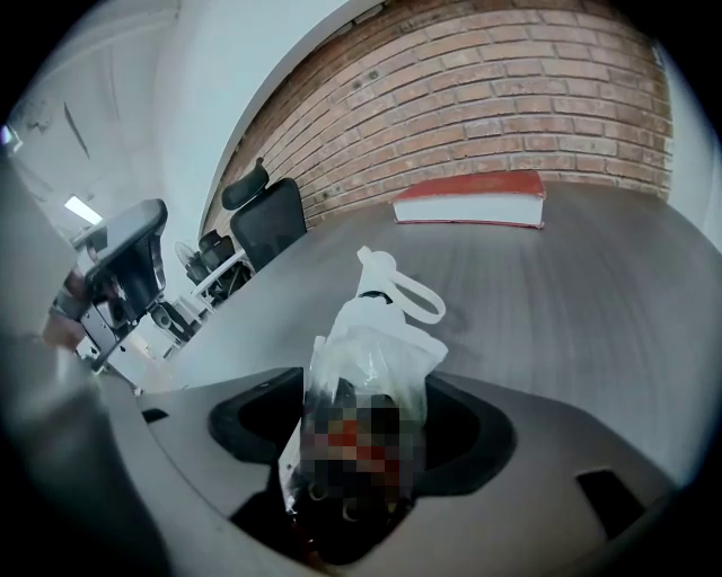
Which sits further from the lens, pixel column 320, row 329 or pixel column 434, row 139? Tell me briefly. My answer is pixel column 434, row 139.
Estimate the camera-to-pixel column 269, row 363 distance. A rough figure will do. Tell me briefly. About 193 millimetres.
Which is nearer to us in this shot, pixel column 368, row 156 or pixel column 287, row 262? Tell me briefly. Pixel column 287, row 262, by the look of it.
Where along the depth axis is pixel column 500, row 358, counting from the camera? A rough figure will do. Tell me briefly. The depth is 105 millimetres.
